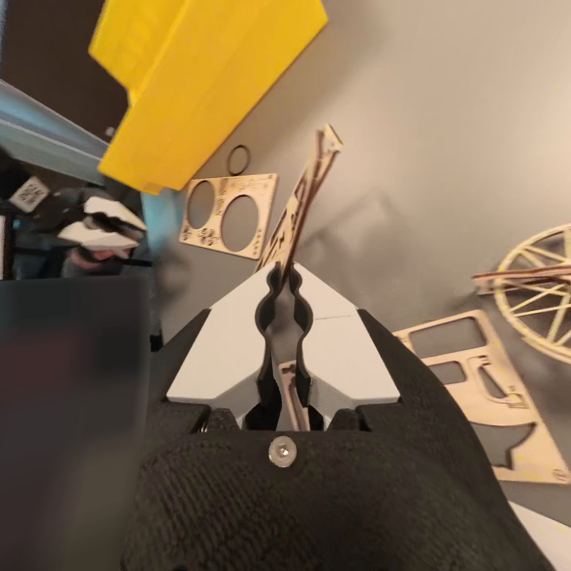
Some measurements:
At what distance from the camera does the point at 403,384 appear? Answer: It's about 6.8 centimeters away.
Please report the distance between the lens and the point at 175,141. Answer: It's roughly 28.2 centimeters from the lens.
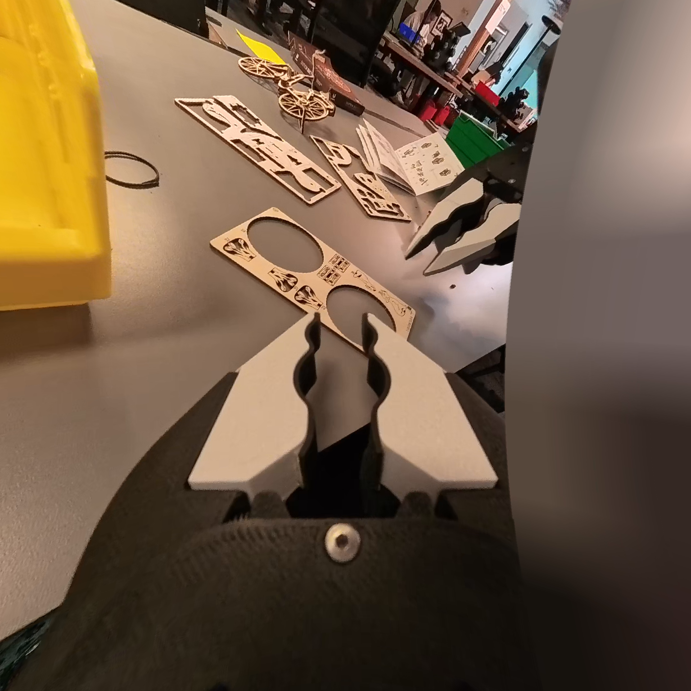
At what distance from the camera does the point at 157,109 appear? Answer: It's about 26.8 centimeters away.
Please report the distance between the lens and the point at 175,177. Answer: It's roughly 22.9 centimeters from the lens.
